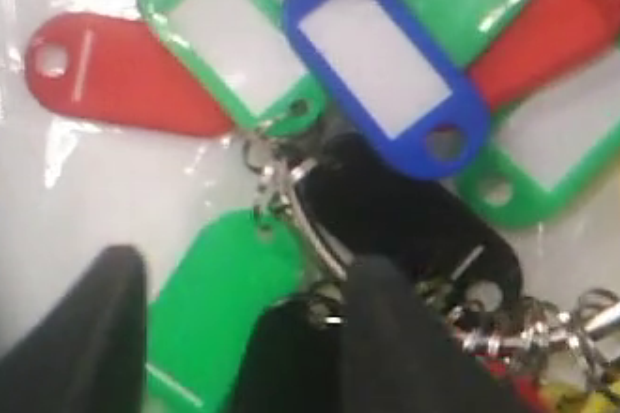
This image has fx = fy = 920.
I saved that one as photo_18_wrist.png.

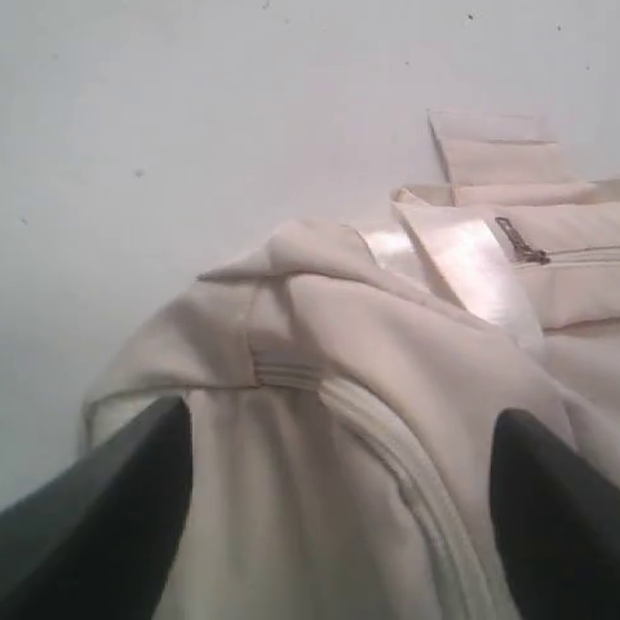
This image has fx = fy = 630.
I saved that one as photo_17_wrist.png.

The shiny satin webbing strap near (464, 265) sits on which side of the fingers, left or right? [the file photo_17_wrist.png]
right

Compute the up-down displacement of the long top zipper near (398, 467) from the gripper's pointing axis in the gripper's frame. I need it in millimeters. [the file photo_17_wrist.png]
down: 29 millimeters

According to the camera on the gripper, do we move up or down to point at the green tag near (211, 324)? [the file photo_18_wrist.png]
down

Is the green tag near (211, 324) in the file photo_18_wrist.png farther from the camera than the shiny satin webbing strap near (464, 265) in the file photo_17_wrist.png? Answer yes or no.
no

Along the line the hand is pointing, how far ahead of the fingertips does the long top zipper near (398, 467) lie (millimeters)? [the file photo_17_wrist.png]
around 34 millimeters

